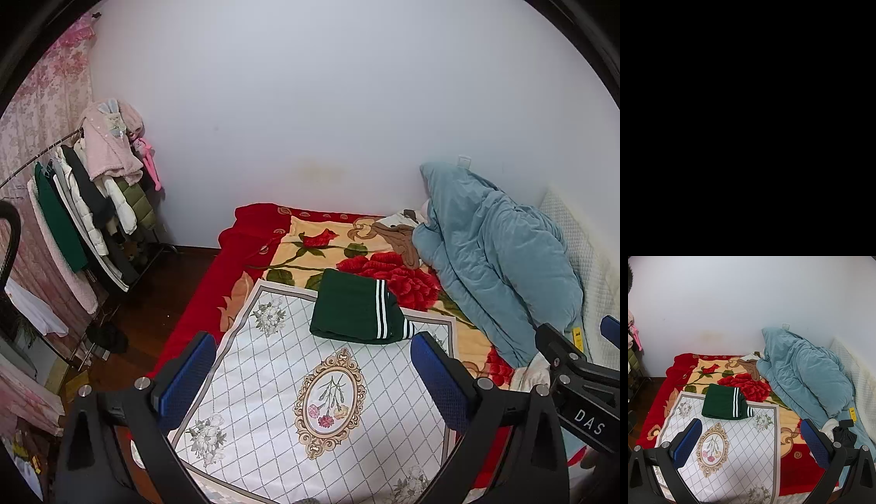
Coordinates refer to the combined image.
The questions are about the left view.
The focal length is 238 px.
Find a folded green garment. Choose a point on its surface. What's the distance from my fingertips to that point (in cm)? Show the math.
Where the fingertips would meet: at (312, 322), depth ≈ 13.1 cm
Folded green garment: at (352, 310), depth ≈ 74.8 cm
Forward = object depth - fingertip depth = 74.8 - 13.1 = 61.7 cm
Right of the fingertips ≈ 13.1 cm
Down from the fingertips ≈ 12.8 cm
Straight-line distance = √(forward² + right² + down²) = √(61.7² + 13.1² + 12.8²) = 64.4 cm
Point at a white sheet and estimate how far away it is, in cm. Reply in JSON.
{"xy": [271, 388], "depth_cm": 61.1}
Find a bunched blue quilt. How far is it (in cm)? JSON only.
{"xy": [496, 264], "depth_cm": 66.7}
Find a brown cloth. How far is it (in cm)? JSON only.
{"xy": [403, 241], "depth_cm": 103.5}
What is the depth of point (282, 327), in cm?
77.2
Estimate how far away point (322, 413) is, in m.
0.55
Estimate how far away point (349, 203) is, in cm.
123.5
